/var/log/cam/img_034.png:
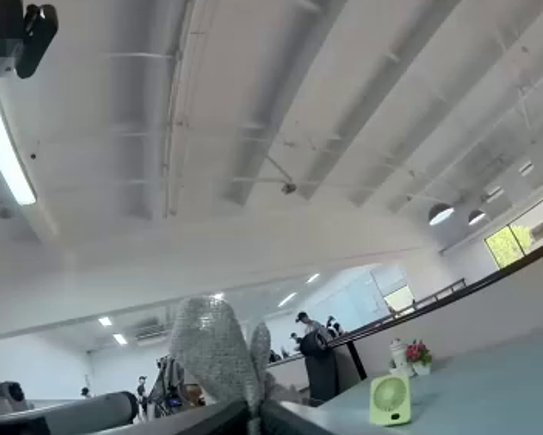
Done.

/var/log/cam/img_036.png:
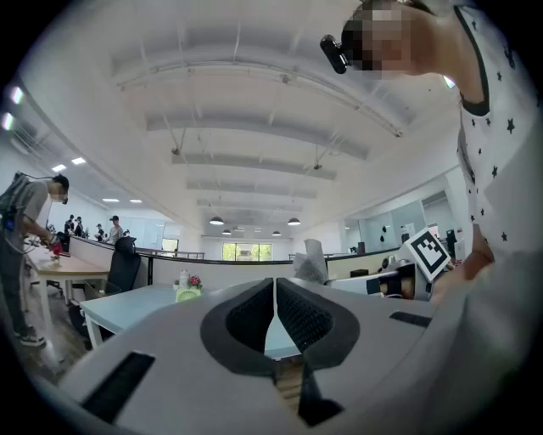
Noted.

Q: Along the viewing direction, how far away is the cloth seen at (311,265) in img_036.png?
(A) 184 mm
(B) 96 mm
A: A
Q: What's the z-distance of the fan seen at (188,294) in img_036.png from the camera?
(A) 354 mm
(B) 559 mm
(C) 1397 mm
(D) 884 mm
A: B
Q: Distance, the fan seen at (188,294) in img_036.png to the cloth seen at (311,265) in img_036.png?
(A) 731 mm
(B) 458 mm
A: A
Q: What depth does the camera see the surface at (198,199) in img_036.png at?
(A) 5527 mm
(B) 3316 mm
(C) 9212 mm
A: A
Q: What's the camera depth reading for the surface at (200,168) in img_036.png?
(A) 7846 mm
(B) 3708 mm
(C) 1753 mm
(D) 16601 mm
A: B
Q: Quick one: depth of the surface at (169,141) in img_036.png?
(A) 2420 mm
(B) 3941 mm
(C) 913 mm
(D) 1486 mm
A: A
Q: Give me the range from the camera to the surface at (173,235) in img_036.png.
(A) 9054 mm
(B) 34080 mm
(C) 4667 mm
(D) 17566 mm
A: C
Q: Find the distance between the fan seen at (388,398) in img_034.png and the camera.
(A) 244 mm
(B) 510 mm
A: B
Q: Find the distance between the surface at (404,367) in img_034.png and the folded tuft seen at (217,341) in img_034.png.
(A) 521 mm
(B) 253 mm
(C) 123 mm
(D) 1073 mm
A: D
